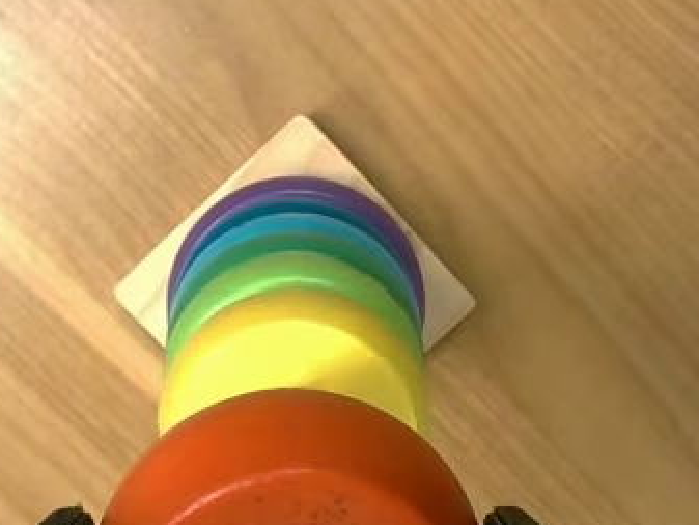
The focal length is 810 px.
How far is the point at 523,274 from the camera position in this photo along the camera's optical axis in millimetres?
283

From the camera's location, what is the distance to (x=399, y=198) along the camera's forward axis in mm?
274

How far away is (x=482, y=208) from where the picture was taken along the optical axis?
0.912 ft

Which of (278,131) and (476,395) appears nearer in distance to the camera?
(278,131)

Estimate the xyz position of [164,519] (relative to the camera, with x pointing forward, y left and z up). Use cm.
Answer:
(8.3, 1.9, -2.7)

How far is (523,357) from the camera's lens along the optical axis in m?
0.29

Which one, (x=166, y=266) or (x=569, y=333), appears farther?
(x=569, y=333)

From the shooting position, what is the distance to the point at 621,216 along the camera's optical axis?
0.28m

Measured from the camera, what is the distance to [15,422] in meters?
0.28

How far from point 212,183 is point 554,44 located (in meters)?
0.12

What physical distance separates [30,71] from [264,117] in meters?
0.08

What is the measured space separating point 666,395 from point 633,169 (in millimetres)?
82

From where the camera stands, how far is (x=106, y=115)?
0.857ft

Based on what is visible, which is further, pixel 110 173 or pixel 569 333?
pixel 569 333

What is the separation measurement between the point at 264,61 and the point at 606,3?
11.4 centimetres

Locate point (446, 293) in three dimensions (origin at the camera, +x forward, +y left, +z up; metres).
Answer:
(0.262, -0.031, -0.010)

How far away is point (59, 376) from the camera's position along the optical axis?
0.27 metres

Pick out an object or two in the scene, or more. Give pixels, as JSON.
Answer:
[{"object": "yellow ring", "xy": [295, 353]}, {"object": "orange ring", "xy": [291, 482]}]
